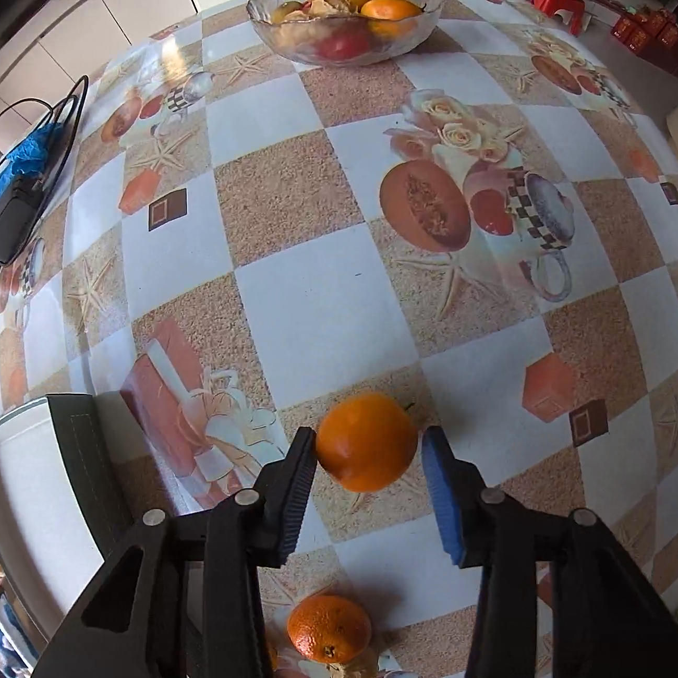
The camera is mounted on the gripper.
From the viewpoint of someone standing in front of the camera but facing away from the lens, on which side, right or left, does the mandarin seen at (365, 443) sit relative to the red fruit seen at (487, 203)? -> left
To pan the camera from the mandarin seen at (365, 443) toward the red fruit seen at (487, 203), which way should it turn, right or left? -> right
